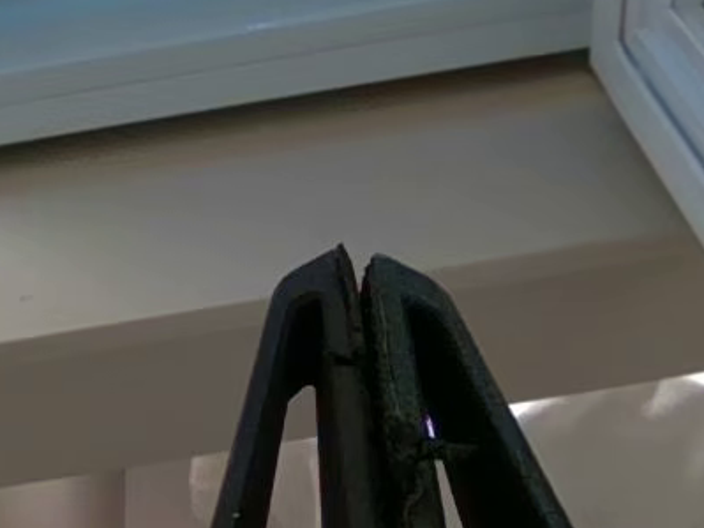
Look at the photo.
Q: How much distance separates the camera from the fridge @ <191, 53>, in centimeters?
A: The depth is 52 cm.
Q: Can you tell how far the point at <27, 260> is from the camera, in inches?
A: I'd estimate 20 in.
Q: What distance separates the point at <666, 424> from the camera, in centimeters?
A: Depth: 75 cm.
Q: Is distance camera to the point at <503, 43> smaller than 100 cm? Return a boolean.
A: true
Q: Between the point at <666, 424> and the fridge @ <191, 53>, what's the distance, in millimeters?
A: Close to 404 mm.
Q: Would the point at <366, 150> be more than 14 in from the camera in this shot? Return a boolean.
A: true
